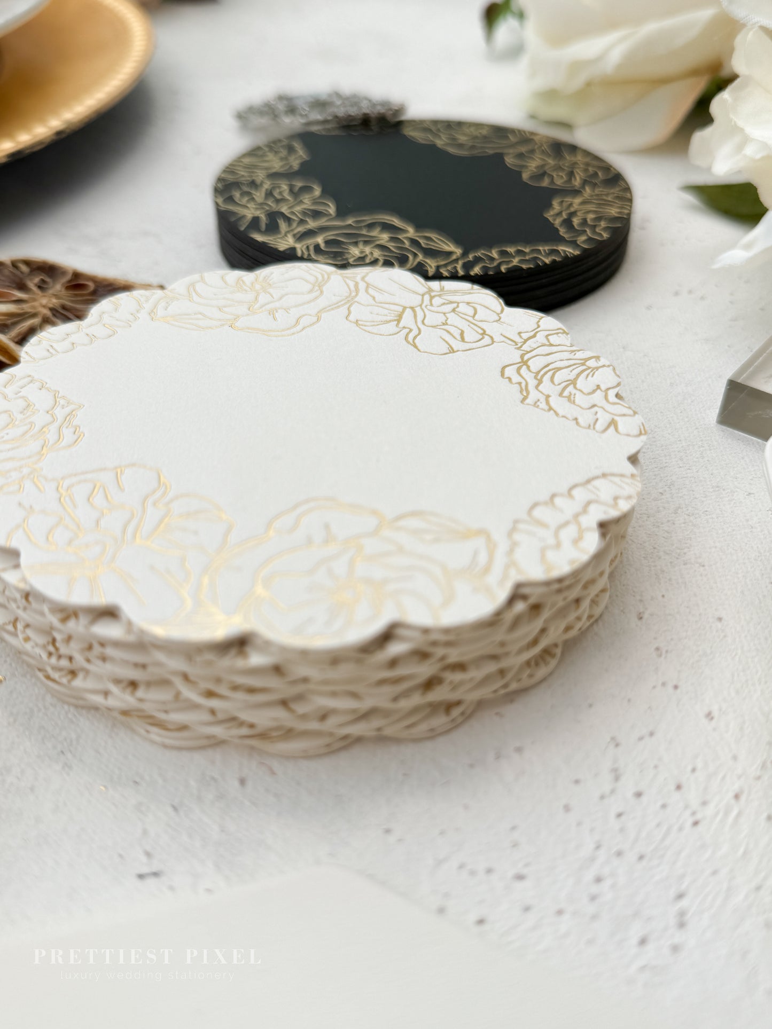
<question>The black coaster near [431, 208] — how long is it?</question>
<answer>9.4 cm end to end.</answer>
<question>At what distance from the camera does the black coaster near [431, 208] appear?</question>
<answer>That's 32.7 cm.</answer>
